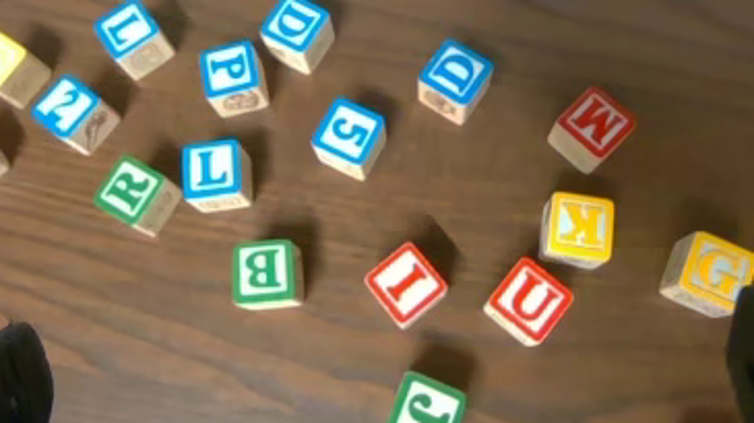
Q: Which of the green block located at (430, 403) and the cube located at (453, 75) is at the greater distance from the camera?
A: Comparing how far the green block located at (430, 403) and the cube located at (453, 75) are from the camera, the farther is the cube.
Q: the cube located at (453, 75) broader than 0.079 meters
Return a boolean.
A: False
